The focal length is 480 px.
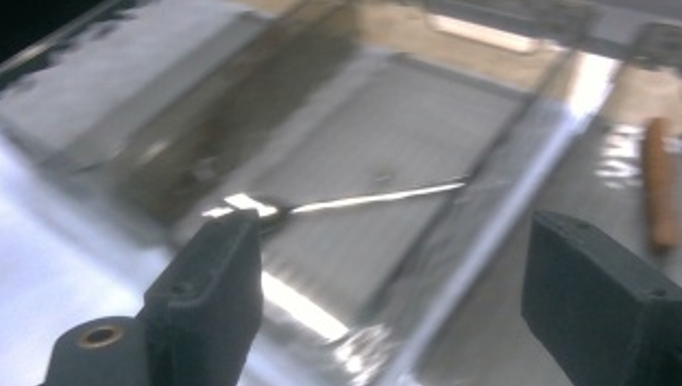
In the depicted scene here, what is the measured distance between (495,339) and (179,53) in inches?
14.79

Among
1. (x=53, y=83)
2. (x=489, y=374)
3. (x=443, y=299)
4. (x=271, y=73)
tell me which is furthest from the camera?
(x=53, y=83)

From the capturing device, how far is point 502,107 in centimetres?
34.9

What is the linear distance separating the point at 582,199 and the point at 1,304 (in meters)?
0.370

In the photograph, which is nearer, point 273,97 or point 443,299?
point 443,299

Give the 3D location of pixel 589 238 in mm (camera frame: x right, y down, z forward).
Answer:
(45, 8, 84)

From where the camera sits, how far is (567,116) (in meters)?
0.331

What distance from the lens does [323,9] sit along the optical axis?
34.9 cm

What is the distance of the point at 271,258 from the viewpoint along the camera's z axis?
0.291m

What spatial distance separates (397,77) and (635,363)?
0.344 m

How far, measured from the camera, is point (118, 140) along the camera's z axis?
1.271 ft

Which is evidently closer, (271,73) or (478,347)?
(478,347)

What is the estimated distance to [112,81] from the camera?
406 mm

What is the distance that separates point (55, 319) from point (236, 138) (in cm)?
15.5

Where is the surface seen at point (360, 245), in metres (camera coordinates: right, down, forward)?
(0.012, 0.032, 0.288)

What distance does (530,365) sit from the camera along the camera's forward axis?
0.227 meters

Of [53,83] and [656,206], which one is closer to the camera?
[656,206]

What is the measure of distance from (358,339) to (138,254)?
0.524 ft

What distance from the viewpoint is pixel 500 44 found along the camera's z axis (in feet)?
1.132

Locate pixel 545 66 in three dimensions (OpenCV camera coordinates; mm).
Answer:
(144, -89, 332)

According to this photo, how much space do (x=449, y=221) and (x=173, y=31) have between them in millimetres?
338

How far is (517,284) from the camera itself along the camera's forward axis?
0.256m

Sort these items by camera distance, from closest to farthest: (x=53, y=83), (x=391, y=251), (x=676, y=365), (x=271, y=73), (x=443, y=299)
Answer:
(x=676, y=365) → (x=443, y=299) → (x=391, y=251) → (x=271, y=73) → (x=53, y=83)
